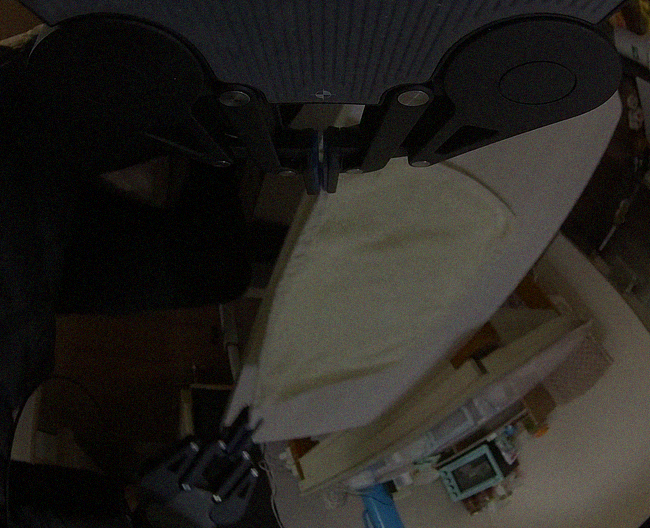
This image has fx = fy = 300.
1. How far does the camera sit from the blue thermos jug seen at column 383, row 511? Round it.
89 cm.
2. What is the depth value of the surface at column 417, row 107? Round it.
6 cm.
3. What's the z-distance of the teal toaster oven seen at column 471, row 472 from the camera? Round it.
141 cm.
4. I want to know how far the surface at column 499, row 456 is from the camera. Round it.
132 cm.
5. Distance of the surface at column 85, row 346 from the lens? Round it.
104 cm.
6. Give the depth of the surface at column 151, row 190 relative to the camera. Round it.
38 cm.
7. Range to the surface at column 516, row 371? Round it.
44 cm.
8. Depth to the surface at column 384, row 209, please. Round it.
23 cm.
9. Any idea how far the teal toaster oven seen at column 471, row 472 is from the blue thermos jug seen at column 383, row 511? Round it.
94 cm.
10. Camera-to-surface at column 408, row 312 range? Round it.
33 cm.
